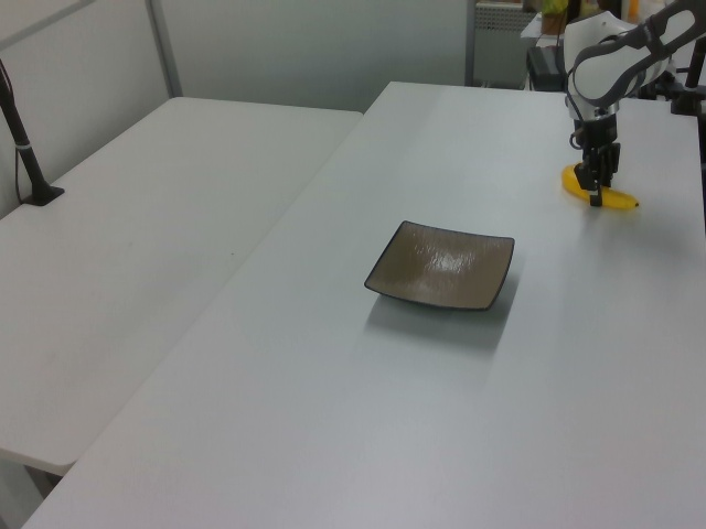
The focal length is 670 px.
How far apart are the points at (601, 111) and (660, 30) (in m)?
0.232
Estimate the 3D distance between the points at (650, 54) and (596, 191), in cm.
34.0
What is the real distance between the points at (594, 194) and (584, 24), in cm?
32.6
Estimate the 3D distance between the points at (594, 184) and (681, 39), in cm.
35.4
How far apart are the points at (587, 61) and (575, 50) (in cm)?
11.2
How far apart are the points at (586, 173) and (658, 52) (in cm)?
29.7
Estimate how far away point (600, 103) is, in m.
1.112
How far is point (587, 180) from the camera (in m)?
1.279
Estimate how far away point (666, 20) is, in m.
0.982
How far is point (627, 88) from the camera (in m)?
1.085
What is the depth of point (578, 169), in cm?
127.3
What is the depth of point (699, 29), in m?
0.959
